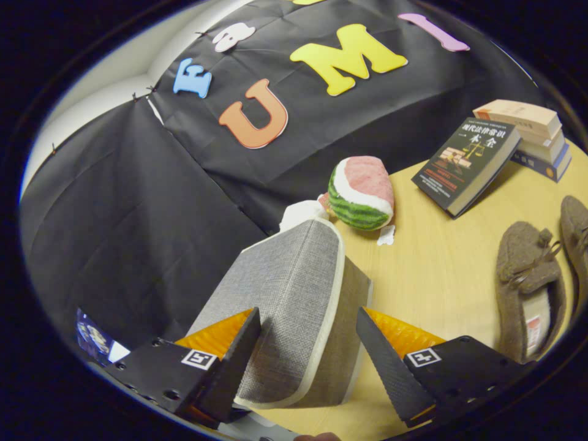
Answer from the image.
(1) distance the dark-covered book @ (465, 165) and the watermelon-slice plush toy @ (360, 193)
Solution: 23.9 centimeters
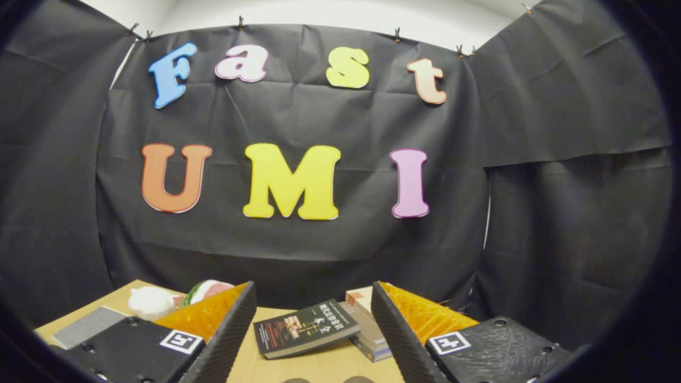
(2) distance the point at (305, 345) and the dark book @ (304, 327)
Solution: 7.5 centimeters
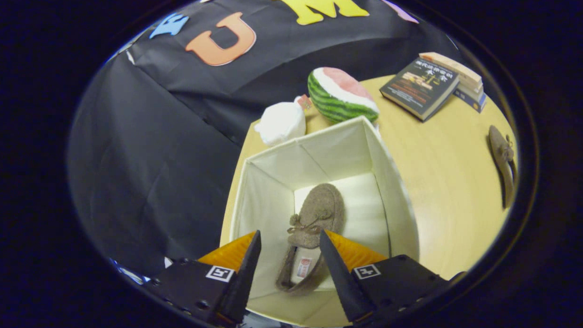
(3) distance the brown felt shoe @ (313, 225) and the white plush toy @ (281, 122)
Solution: 28.8 centimeters
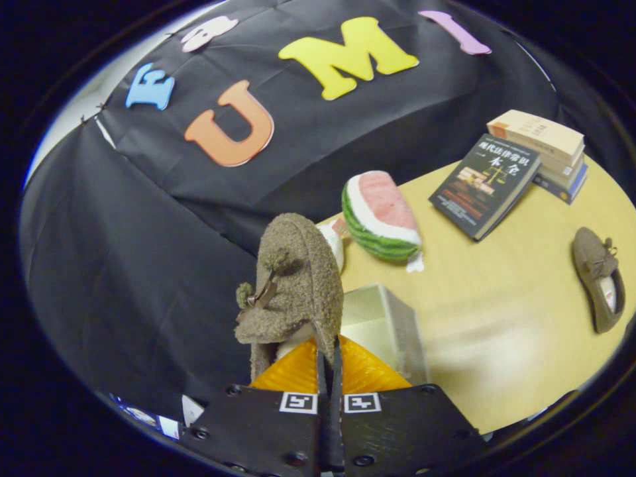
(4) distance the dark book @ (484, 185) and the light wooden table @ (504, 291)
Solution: 26.2 centimeters
